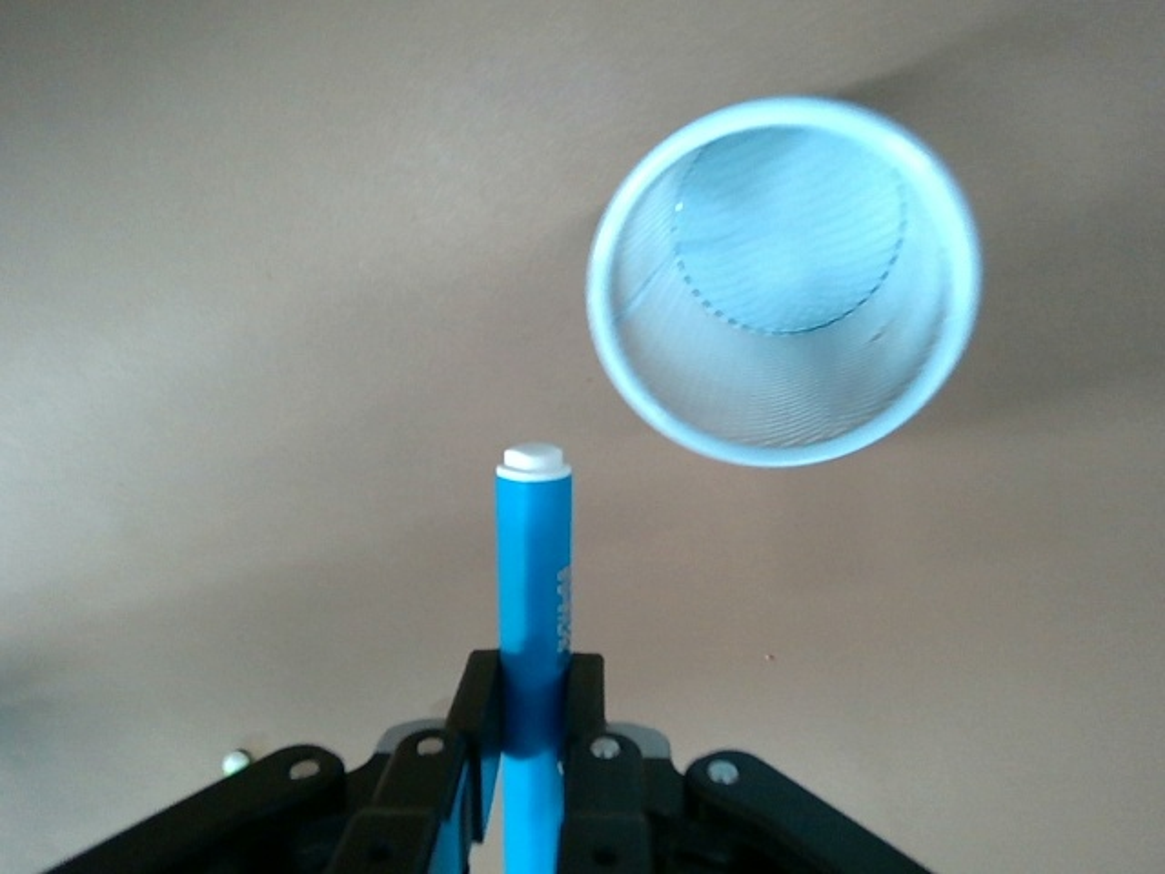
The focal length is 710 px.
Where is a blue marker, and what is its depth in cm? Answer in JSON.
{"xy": [532, 472], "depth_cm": 14.2}
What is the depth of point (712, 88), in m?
0.237
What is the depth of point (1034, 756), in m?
0.325
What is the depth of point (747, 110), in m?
0.151
